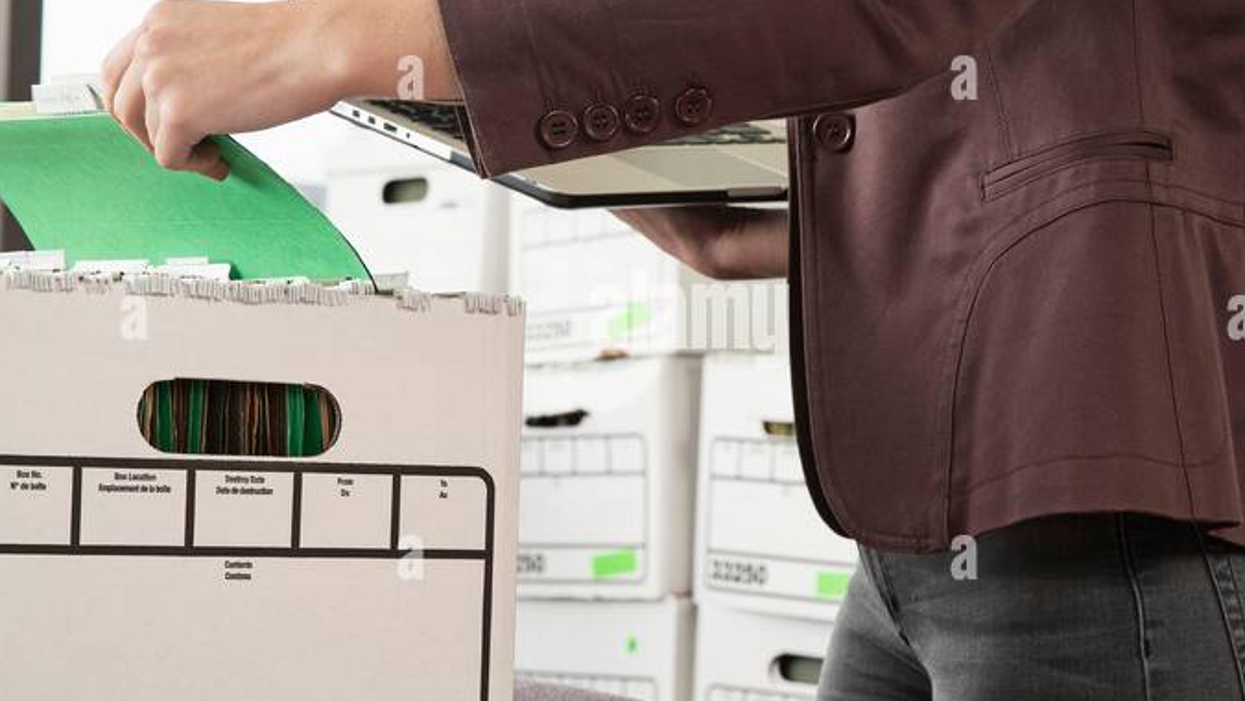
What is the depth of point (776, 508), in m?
2.72
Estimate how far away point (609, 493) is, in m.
2.86
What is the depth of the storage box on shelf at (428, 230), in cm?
304.7
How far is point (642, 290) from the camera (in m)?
2.86
